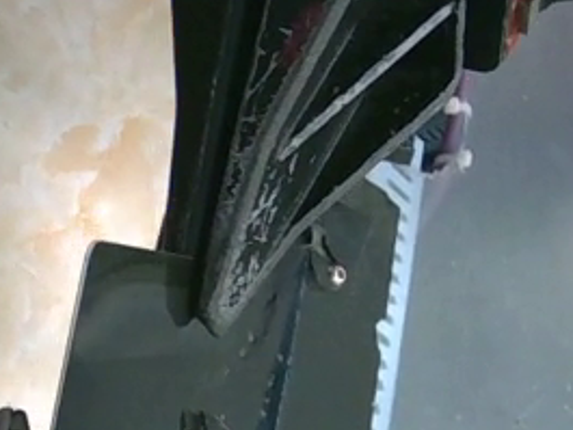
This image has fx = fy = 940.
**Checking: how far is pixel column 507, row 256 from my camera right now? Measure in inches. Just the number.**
20.2

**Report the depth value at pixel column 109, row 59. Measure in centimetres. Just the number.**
33.6

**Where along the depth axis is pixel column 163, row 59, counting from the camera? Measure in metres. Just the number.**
0.358

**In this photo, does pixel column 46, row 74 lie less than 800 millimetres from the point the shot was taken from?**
yes

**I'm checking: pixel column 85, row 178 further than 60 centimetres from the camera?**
no

